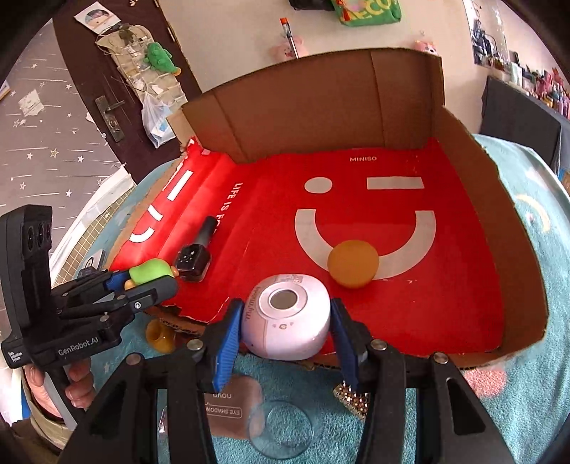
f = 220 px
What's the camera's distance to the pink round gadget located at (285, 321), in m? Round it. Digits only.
0.10

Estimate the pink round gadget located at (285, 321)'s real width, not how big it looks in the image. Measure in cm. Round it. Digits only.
4

